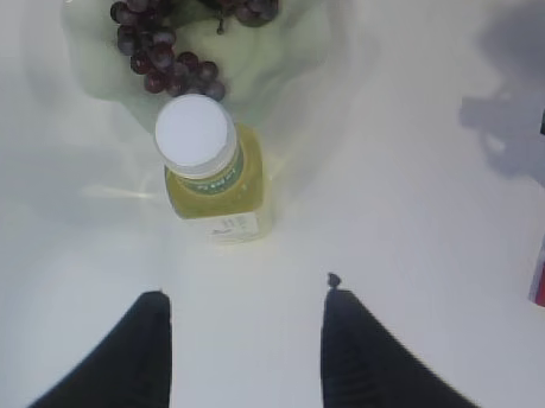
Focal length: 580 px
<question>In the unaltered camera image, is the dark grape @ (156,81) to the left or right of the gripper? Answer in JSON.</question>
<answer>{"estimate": "left"}</answer>
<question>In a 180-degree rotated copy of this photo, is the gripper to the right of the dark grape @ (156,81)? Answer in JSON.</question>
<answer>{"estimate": "no"}</answer>
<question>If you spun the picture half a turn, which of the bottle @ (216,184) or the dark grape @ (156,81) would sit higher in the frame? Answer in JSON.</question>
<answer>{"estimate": "the bottle"}</answer>
